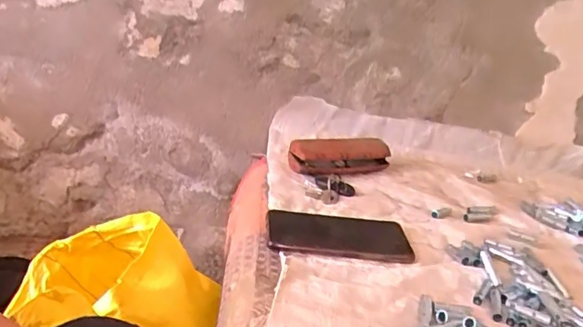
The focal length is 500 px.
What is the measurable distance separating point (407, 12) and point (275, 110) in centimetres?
25.2

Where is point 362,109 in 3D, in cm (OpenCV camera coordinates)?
(11.3, -8.7, 79.2)

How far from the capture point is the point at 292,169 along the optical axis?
0.739 m

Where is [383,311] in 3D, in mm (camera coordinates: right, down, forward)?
(86, 138, 465)

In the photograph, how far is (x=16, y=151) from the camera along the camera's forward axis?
83.3 centimetres

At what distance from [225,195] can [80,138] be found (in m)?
0.258

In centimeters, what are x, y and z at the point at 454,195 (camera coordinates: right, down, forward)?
(24.0, 4.6, 73.1)

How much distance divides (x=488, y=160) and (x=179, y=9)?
569mm

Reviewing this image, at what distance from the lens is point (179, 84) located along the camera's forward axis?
788 millimetres

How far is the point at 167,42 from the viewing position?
0.761 m

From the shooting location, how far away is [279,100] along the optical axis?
0.800 metres

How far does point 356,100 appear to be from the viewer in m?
0.789

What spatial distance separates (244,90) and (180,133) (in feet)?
0.430

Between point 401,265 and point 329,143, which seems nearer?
point 401,265

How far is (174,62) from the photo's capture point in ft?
2.538

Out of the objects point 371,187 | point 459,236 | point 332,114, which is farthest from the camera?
point 332,114

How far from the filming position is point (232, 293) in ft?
1.633

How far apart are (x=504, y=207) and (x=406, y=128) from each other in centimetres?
20.9

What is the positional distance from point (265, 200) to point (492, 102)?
448 mm

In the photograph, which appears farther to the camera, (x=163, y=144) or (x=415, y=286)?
(x=163, y=144)

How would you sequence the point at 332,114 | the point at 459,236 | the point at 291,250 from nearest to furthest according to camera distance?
1. the point at 291,250
2. the point at 459,236
3. the point at 332,114

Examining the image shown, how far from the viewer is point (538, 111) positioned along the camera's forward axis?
2.755ft

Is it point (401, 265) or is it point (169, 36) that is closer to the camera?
point (401, 265)
